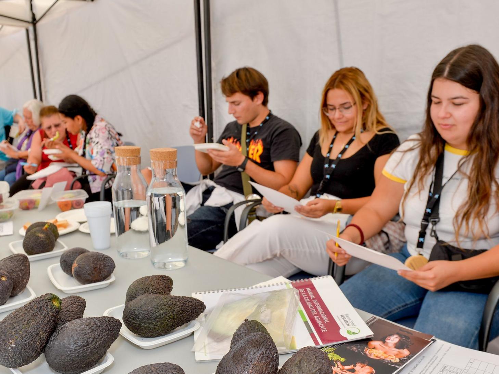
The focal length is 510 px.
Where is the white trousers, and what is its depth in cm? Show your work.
Pixel: (285, 247)
Endpoints: (222, 246), (367, 263)
Apparent span = √((367 − 222)² + (263 − 246)²) = 146 px
Real span ≈ 49.5 cm
Distance = focal length × real span ÷ apparent span = 510 × 49.5 ÷ 146 = 172.9 cm
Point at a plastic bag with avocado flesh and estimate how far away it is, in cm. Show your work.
Pixel: (249, 309)
Endpoints: (198, 335), (297, 307)
Apparent span = √((297 − 198)² + (335 − 307)²) = 103 px
Real span ≈ 17.0 cm
Distance = focal length × real span ÷ apparent span = 510 × 17.0 ÷ 103 = 84.2 cm
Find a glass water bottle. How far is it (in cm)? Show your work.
Pixel: (166, 212)
Endpoints: (163, 149), (169, 268)
Apparent span = √((169 − 163)² + (268 − 149)²) = 119 px
Real span ≈ 26.3 cm
Distance = focal length × real span ÷ apparent span = 510 × 26.3 ÷ 119 = 112.7 cm
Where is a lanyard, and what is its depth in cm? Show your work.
Pixel: (331, 165)
Endpoints: (315, 197), (354, 135)
Apparent span = √((354 − 315)² + (197 − 135)²) = 73 px
Real span ≈ 27.5 cm
Distance = focal length × real span ÷ apparent span = 510 × 27.5 ÷ 73 = 192.1 cm
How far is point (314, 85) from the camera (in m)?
2.21
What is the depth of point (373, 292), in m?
1.41
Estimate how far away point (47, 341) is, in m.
0.72
